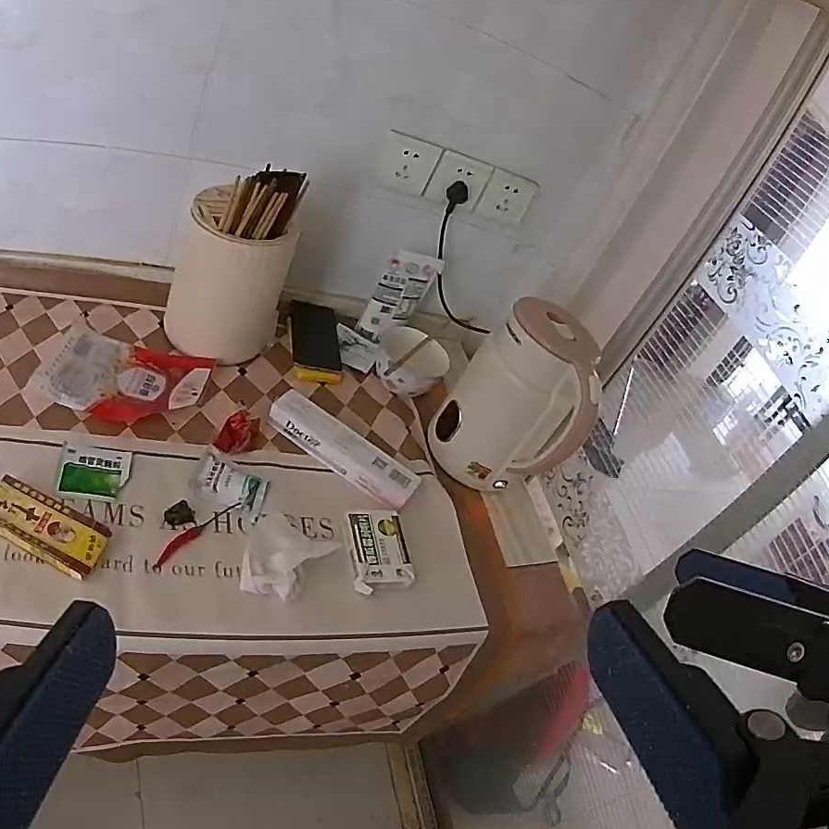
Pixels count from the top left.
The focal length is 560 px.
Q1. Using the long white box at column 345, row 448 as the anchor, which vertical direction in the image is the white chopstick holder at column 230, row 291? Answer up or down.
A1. up

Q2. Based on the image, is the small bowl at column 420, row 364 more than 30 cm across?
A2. no

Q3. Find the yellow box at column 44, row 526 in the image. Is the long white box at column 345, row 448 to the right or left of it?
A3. right

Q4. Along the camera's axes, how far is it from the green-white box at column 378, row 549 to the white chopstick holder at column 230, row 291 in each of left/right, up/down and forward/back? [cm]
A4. left 17.5, then up 30.0, then forward 3.7

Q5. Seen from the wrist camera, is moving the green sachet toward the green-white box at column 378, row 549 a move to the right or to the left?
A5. right

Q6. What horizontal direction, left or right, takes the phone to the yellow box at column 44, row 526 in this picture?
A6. left

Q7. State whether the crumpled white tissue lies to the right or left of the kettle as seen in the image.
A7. left

